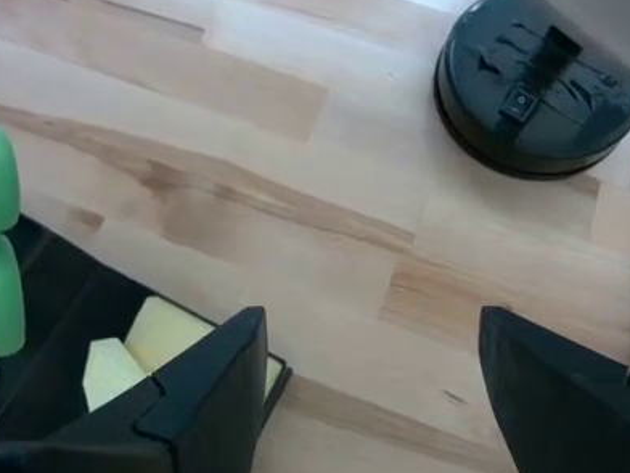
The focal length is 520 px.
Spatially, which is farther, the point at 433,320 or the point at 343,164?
the point at 343,164

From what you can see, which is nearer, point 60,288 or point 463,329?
point 60,288

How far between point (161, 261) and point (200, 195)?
0.151ft

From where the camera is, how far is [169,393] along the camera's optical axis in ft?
0.225

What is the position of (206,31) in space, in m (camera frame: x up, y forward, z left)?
(0.140, 0.361, 0.074)

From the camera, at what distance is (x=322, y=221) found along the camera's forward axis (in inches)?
12.44

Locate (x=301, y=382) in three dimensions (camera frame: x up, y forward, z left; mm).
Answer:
(-79, 286, 7)

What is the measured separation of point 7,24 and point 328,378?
321 millimetres

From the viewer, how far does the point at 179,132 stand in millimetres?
336

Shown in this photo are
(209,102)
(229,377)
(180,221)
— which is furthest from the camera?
(209,102)

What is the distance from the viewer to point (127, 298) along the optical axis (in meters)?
0.271

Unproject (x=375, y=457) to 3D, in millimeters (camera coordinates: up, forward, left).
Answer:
(-116, 273, -32)

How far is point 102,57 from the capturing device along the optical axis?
35.5 cm

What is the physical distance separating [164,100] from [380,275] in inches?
7.05

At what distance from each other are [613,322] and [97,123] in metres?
0.336

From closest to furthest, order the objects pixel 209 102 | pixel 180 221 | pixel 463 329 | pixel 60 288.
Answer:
1. pixel 60 288
2. pixel 463 329
3. pixel 180 221
4. pixel 209 102

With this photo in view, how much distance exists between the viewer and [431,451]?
0.897ft

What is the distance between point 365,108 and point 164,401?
29.7 centimetres

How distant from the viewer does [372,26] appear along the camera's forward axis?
0.360 metres

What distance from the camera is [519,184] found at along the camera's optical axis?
0.321 m

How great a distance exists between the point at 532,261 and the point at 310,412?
0.510 feet

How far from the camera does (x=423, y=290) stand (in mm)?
301

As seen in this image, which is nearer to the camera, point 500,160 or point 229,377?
point 229,377
